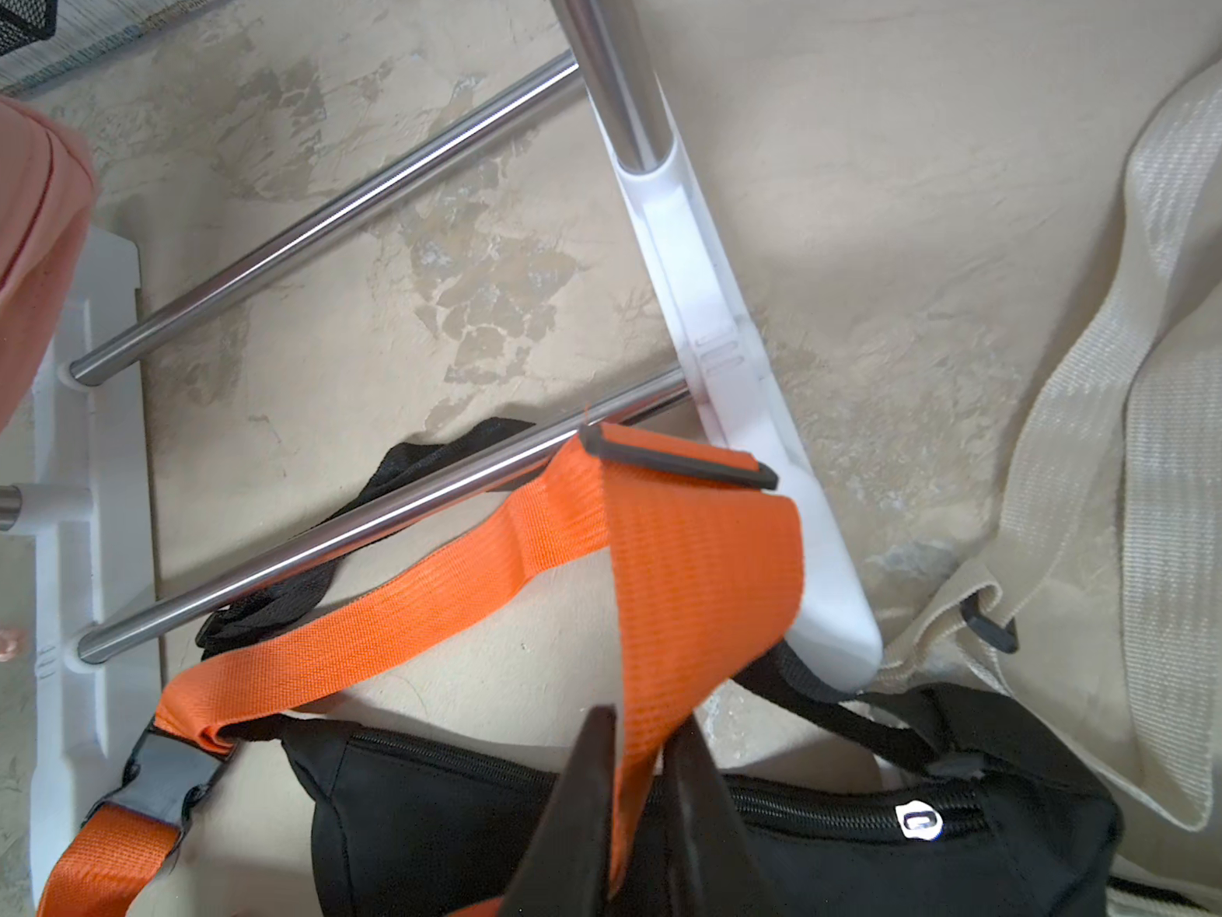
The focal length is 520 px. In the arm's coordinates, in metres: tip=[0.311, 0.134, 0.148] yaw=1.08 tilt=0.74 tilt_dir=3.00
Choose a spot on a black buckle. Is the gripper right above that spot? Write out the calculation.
Black buckle: pixel (997, 636)
Going straight down, the gripper lands at: (736, 648)
Gap right in the image ≈ 0.089 m
Gap up in the image ≈ 0.011 m
Image right, in the arm's axes = (cos(yaw), sin(yaw)) = (cos(1.08), sin(1.08)) = (0.471, 0.882)
Image up, in the arm's axes = (-sin(yaw), cos(yaw)) = (-0.882, 0.471)
Move = gap right × image right + gap up × image up = 0.089 × (0.471, 0.882) + 0.011 × (-0.882, 0.471) = (0.032, 0.084) m
Goal = tip + move = (0.311, 0.134) + (0.032, 0.084) = (0.343, 0.218) m
Distance to move = √(0.032² + 0.084²) = 0.090 m
Lined up (within 0.02 m)? 0.090 ≥ 0.02, so no
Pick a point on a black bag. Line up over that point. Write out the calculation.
Black bag: pixel (427, 811)
Going straight down, the gripper lands at: (736, 648)
Gap right in the image ≈ -0.140 m
Gap up in the image ≈ -0.071 m
Image right, in the arm's axes = (cos(yaw), sin(yaw)) = (cos(1.08), sin(1.08)) = (0.471, 0.882)
Image up, in the arm's axes = (-sin(yaw), cos(yaw)) = (-0.882, 0.471)
Move = gap right × image right + gap up × image up = -0.140 × (0.471, 0.882) + (-0.071) × (-0.882, 0.471) = (-0.003, -0.157) m
Goal = tip + move = (0.311, 0.134) + (-0.003, -0.157) = (0.308, -0.023) m
Distance to move = √((-0.003)² + (-0.157)²) = 0.157 m
Lined up before moving (within 0.02 m)? 0.157 ≥ 0.02, so no
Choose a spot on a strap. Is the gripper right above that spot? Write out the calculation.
Strap: pixel (1173, 740)
Going straight down, the gripper lands at: (736, 648)
Gap right in the image ≈ 0.143 m
Gap up in the image ≈ -0.020 m
Image right, in the arm's axes = (cos(yaw), sin(yaw)) = (cos(1.08), sin(1.08)) = (0.471, 0.882)
Image up, in the arm's axes = (-sin(yaw), cos(yaw)) = (-0.882, 0.471)
Move = gap right × image right + gap up × image up = 0.143 × (0.471, 0.882) + (-0.020) × (-0.882, 0.471) = (0.085, 0.117) m
Goal = tip + move = (0.311, 0.134) + (0.085, 0.117) = (0.396, 0.251) m
Distance to move = √(0.085² + 0.117²) = 0.145 m
Lined up (within 0.02 m)? 0.145 ≥ 0.02, so no
